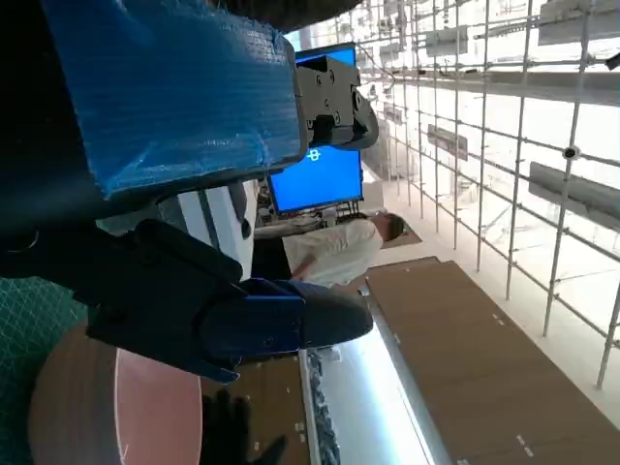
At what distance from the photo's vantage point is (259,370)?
2561mm

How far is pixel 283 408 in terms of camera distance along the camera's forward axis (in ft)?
7.476

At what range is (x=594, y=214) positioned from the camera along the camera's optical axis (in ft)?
7.577

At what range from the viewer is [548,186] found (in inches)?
104.13

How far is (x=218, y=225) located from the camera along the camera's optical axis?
112.9cm

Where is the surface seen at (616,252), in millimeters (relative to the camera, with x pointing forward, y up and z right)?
(2328, -108, 1905)

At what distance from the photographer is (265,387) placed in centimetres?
243.7

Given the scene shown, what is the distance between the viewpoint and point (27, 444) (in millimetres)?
276

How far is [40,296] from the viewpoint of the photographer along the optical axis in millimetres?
314

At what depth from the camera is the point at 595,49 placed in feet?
7.019
